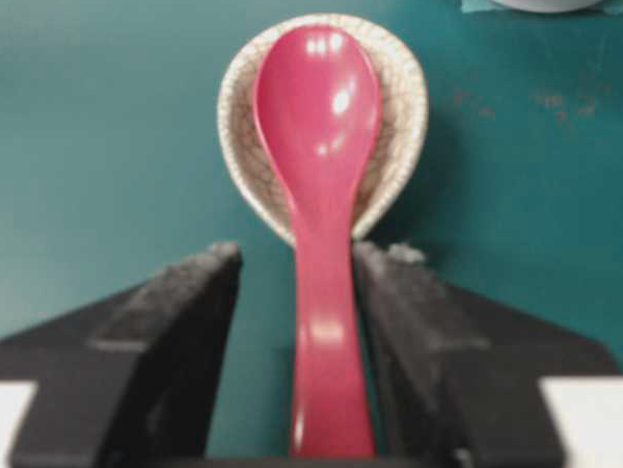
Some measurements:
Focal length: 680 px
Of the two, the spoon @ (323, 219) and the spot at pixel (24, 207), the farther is the spot at pixel (24, 207).
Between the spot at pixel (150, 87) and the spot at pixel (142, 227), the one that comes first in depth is the spot at pixel (142, 227).
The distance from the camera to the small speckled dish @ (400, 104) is 205 millimeters.
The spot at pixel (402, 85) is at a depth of 206 millimeters.
